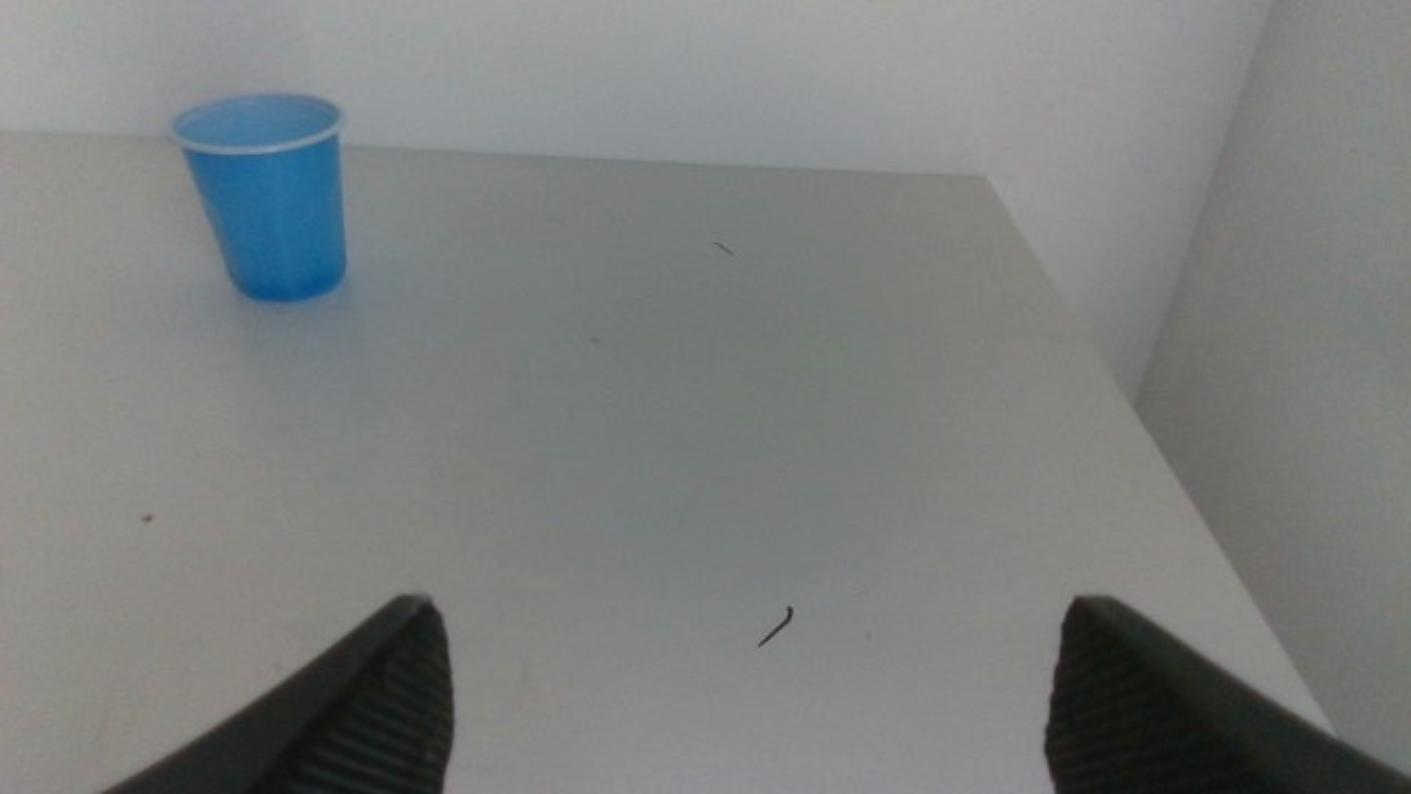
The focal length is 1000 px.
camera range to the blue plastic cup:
42.0 cm
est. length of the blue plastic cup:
9.3 cm
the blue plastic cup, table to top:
7.5 cm
